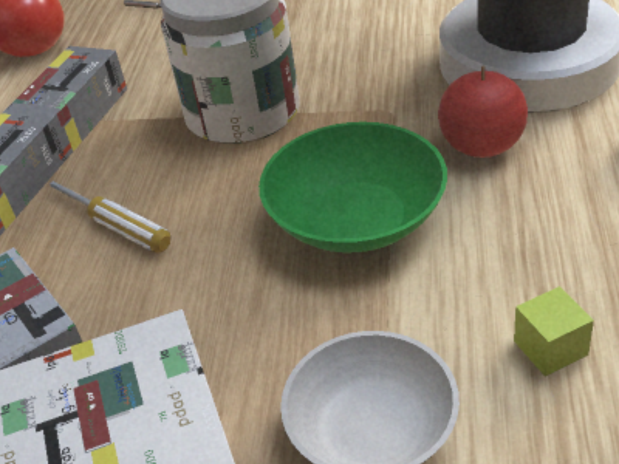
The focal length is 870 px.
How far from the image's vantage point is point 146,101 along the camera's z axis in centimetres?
70.1

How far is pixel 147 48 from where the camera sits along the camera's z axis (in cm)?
76.3

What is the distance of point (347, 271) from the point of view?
20.93 inches

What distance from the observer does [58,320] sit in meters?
0.490

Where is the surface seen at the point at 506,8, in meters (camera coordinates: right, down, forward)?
(0.139, -0.158, 0.611)

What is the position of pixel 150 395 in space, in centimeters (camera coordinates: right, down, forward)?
(-7.8, 8.0, 43.3)

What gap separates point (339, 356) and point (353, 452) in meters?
0.052

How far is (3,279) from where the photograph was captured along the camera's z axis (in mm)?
521

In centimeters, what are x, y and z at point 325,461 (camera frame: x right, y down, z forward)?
(0.8, 11.0, 42.0)

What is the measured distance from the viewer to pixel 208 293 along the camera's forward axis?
53.2cm

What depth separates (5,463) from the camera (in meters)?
0.414

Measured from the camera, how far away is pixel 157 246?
0.554 metres

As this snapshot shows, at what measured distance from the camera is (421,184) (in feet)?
1.839
